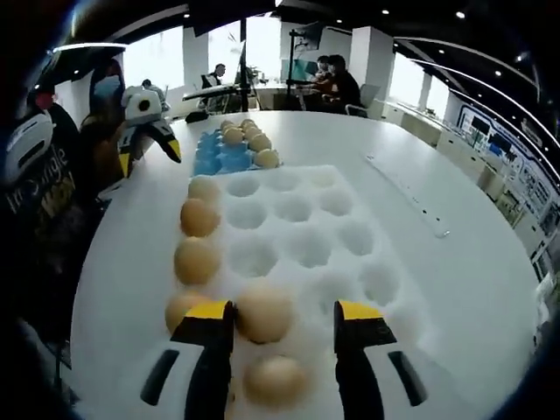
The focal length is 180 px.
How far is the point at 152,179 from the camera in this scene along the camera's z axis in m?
0.308

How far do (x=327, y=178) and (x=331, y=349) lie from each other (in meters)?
0.219

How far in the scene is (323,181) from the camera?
0.254 metres

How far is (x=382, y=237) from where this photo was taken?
0.602ft

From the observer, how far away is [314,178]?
25.7 centimetres

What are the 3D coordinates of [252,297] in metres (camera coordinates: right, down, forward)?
(-0.021, 0.055, 0.115)

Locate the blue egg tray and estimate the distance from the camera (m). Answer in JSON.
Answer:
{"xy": [218, 160], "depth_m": 0.283}

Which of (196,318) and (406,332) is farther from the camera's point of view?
(406,332)

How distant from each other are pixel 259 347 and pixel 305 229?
12.2 centimetres

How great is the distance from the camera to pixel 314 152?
405mm

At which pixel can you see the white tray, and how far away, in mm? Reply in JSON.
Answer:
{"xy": [306, 245], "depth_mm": 175}

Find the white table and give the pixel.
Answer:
[456,290]

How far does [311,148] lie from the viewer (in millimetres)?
422

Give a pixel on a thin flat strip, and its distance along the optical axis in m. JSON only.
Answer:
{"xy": [407, 193], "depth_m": 0.313}

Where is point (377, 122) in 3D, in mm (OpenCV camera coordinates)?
(487, -486, 775)

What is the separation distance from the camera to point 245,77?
0.757 m

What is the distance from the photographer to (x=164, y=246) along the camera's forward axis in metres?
0.199

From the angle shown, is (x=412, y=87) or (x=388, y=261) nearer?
(x=388, y=261)

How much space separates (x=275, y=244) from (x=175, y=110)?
495.1 cm

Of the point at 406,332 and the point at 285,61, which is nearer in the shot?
the point at 406,332

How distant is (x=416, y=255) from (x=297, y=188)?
0.629 feet
